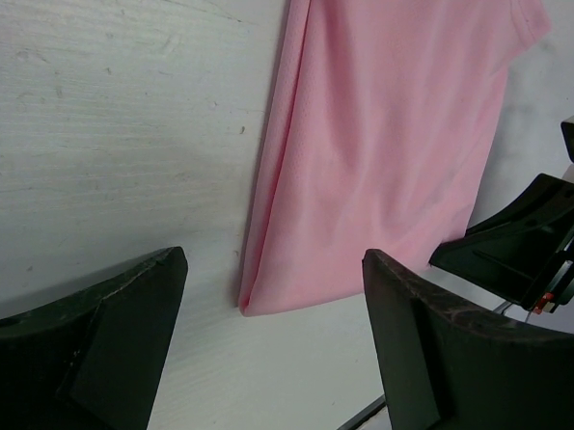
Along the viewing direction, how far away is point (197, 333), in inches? 6.8 in
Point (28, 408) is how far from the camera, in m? 0.065 m
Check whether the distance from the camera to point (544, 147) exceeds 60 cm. no
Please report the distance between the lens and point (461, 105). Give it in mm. 243 mm
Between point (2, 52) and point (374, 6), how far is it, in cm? 14.3 cm
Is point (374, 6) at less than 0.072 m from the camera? no
